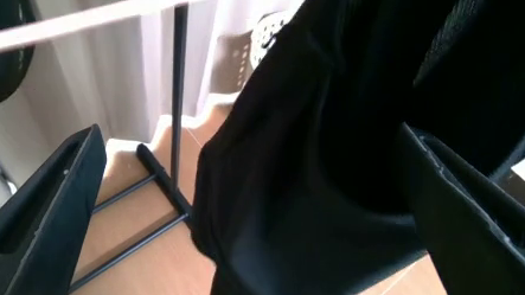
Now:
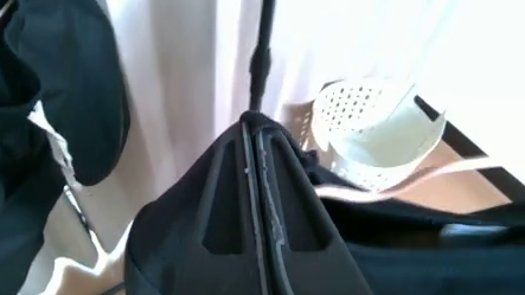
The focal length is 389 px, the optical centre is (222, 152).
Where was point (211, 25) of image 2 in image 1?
out of view
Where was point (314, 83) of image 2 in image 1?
[253, 15]
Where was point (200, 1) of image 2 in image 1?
out of view
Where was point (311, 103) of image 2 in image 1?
[248, 35]
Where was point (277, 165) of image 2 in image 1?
on the gripper
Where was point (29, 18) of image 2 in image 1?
out of view
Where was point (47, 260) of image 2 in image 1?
out of view
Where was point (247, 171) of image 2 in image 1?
moved
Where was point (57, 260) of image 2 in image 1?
out of view
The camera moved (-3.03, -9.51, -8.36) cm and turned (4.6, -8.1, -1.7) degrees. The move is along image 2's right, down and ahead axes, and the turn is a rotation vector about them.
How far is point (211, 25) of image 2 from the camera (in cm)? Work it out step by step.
In image 1: out of view, so can't triangulate
Estimated depth ≈ 76.4 cm
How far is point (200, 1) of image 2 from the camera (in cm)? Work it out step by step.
In image 1: out of view, so can't triangulate
Estimated depth ≈ 72.0 cm
